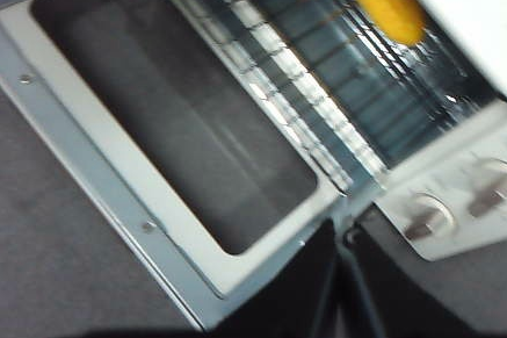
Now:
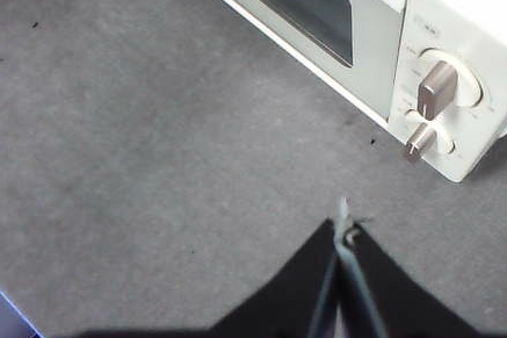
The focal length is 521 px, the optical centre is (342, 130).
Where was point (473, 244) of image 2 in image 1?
hidden
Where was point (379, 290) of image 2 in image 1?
on the gripper
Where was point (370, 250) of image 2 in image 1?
on the gripper
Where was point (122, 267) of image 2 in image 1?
[79, 304]
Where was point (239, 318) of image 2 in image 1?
on the gripper
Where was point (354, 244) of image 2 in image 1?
on the gripper
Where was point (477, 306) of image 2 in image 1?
out of view
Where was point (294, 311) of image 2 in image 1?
on the gripper
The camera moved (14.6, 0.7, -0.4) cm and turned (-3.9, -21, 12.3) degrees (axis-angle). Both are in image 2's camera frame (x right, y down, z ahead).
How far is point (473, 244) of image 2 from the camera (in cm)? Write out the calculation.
In image 1: hidden, so can't triangulate
Depth ≈ 37.8 cm
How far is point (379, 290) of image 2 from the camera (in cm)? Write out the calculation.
In image 1: it moves with the camera, so can't triangulate
Depth ≈ 9.2 cm
